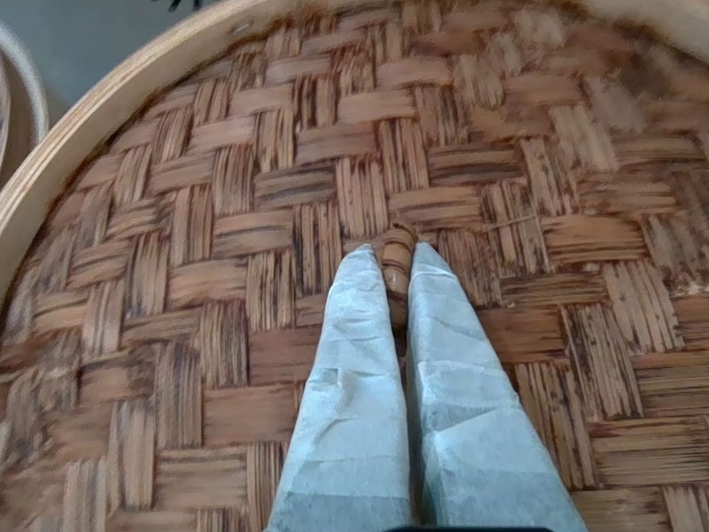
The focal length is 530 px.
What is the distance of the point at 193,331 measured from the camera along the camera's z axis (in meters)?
0.162

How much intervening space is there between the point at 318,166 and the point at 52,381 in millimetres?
109

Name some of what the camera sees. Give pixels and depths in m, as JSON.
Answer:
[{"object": "small woven knot", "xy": [397, 259], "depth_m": 0.138}]

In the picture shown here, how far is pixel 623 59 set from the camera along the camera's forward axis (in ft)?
0.643

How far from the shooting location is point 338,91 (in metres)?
0.203

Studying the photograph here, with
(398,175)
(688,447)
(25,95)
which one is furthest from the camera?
(25,95)

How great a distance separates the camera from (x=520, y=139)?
183mm

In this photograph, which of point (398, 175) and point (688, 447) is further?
point (398, 175)

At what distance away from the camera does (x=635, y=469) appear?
0.129 meters

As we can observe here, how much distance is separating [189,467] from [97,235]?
89mm

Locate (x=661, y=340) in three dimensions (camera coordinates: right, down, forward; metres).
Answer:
(0.083, 0.020, 0.144)

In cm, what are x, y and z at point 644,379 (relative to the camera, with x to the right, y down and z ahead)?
(7.6, 3.0, 13.9)

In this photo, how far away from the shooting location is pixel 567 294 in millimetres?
153

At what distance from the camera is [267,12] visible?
0.224 m

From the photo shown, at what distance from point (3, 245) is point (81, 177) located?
0.120ft

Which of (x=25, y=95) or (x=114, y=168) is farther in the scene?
(x=25, y=95)

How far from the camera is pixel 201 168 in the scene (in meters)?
0.191
